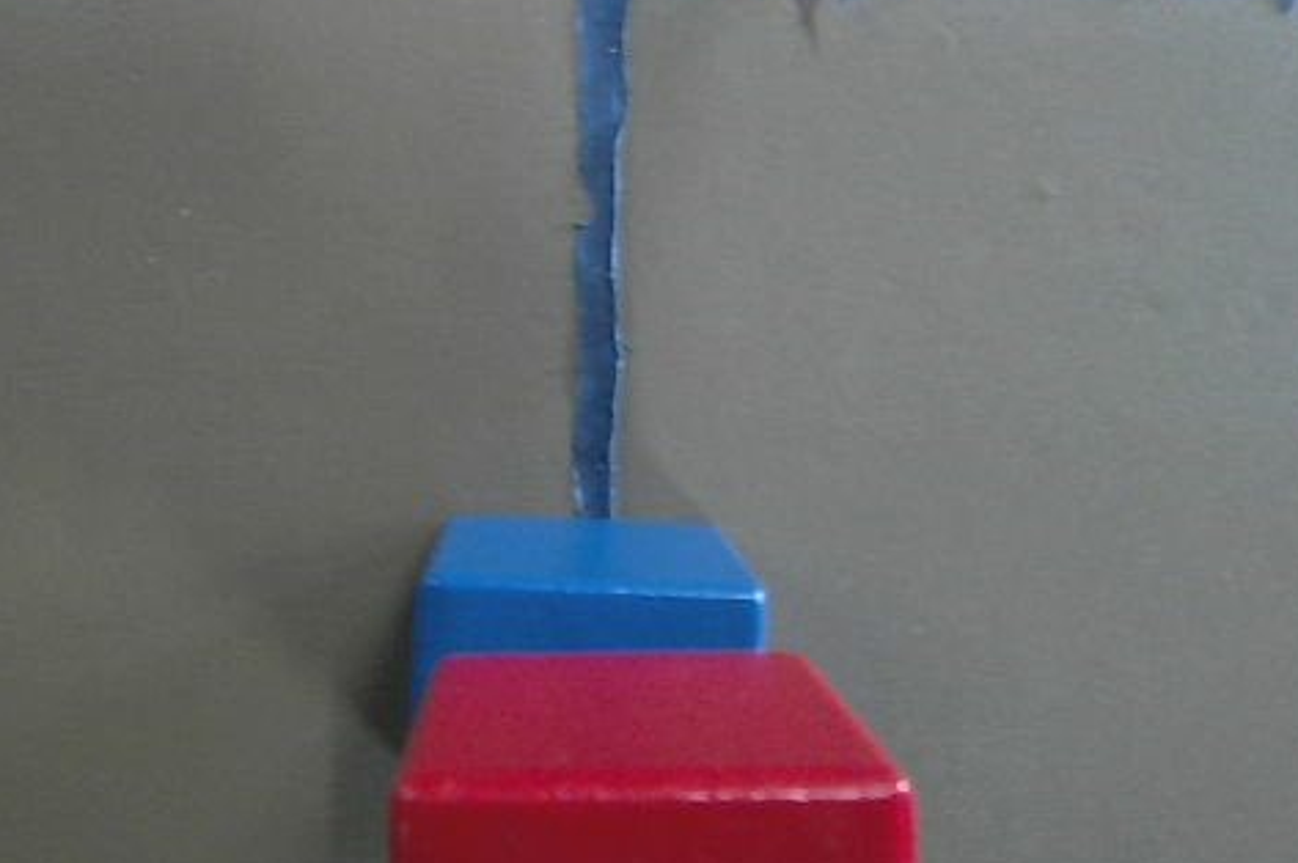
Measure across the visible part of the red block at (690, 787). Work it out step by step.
Real size ≈ 5.2 cm
Edges: (397, 787), (911, 787)
Size in pixels = 911 - 397 = 514 px
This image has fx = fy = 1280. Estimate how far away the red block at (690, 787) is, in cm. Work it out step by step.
Distance = focal length * real size / size in pixels = 1280 * 5.2 / 514 = 12.9 cm
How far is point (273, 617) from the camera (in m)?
0.229
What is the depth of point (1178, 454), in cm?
23.2
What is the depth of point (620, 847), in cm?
12.7
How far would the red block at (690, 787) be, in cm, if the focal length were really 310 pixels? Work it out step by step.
Distance = focal length * real size / size in pixels = 310 * 5.2 / 514 = 3.1 cm
